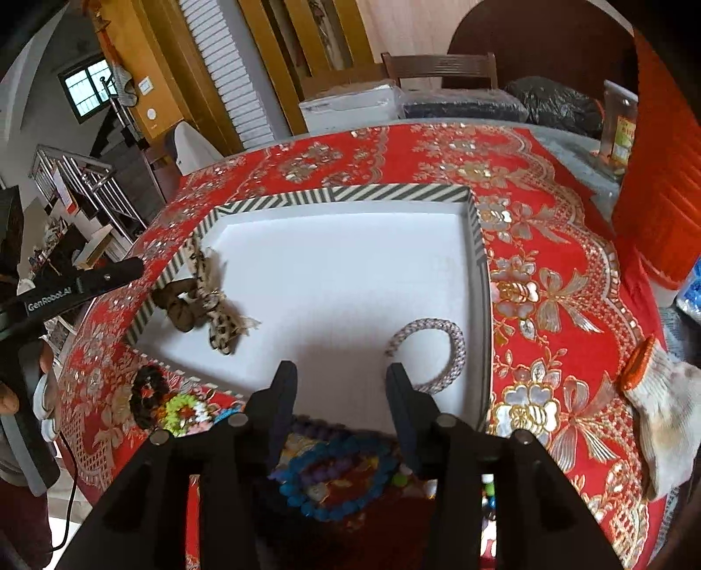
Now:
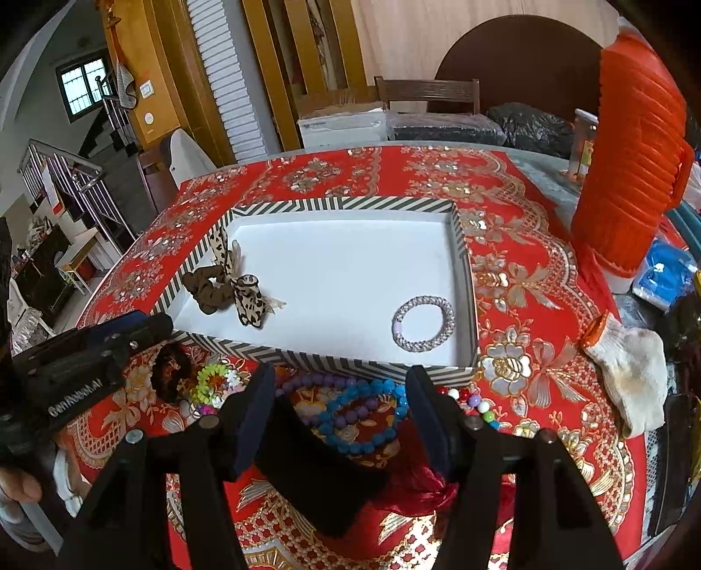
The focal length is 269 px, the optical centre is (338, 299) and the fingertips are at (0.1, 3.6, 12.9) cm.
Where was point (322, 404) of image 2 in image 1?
[291, 454]
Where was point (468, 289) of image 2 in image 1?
[484, 309]
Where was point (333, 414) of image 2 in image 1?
[296, 473]
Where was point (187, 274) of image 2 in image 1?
[156, 291]
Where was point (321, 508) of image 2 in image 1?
out of view
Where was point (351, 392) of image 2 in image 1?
[321, 448]
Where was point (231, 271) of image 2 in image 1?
[204, 284]
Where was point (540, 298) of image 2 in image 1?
[577, 317]
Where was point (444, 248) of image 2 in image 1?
[458, 250]
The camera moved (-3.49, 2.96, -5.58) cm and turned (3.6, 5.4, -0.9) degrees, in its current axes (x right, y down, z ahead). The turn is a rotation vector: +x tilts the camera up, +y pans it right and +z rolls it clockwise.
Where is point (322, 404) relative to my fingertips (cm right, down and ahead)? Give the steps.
Match in image 1: (291, 454)
Lens distortion: too large to triangulate
Depth: about 20.4 cm
Right of the camera: about -1.3 cm
Down from the camera: about 8.4 cm
Offset = (right, down, depth) - fingertips = (-1.3, 8.4, 20.4) - (0.1, 3.6, 12.9) = (-1.4, 4.8, 7.5) cm
Between the fingers? no
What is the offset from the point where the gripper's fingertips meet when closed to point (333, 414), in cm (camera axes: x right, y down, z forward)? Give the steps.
Match in image 1: (296, 473)
Lens distortion: too large to triangulate
Depth: about 18.5 cm
Right of the camera: about -0.4 cm
Down from the camera: about 8.4 cm
Offset = (right, down, depth) - fingertips = (-0.4, 8.4, 18.5) - (0.1, 3.6, 12.9) = (-0.5, 4.8, 5.6) cm
Between the fingers? no
